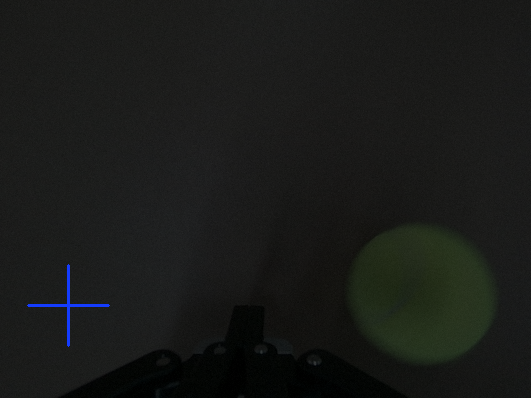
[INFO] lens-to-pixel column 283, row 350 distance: 5.3 in
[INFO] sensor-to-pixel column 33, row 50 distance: 6.9 in
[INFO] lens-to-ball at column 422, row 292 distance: 6.1 in
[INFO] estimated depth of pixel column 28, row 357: 6.3 in
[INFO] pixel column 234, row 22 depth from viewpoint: 7.3 in
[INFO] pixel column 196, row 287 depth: 6.7 in
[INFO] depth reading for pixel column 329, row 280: 6.8 in
